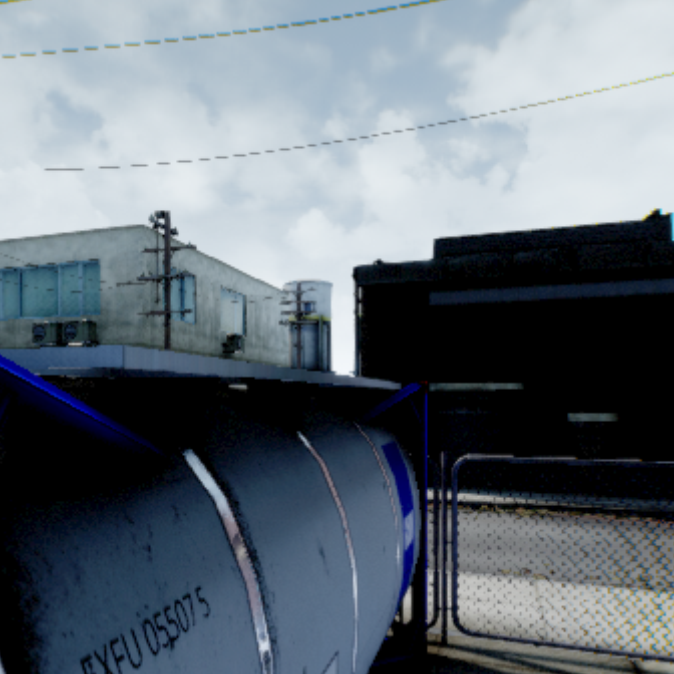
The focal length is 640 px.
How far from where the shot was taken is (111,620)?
5.13 feet

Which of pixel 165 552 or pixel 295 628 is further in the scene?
pixel 295 628

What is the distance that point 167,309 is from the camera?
24056mm

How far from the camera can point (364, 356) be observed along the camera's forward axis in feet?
70.4

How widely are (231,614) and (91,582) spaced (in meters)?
0.75

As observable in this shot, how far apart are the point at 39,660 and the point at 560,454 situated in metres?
20.0

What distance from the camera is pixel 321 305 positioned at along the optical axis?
54.4 meters

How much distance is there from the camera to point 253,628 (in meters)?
2.31

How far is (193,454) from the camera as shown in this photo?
254 centimetres

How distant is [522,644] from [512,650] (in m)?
0.26

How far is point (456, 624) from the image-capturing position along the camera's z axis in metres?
7.30

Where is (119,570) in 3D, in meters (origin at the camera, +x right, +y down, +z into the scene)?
(-0.62, 0.66, 1.69)

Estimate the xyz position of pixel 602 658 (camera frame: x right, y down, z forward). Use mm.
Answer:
(2837, 3537, 7149)

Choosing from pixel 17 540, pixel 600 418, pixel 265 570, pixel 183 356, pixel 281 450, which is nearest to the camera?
pixel 17 540

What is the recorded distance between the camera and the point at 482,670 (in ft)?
21.8

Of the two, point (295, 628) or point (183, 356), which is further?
point (295, 628)

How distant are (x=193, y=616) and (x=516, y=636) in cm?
627

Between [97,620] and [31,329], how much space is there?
95.0 feet

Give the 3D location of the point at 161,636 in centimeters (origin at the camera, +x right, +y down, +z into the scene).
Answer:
(-51, 87, 173)

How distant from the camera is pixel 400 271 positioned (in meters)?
21.4

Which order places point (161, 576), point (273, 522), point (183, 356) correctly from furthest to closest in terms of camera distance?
point (273, 522), point (183, 356), point (161, 576)

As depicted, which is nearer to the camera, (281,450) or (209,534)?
(209,534)

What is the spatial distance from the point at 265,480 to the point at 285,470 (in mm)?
331
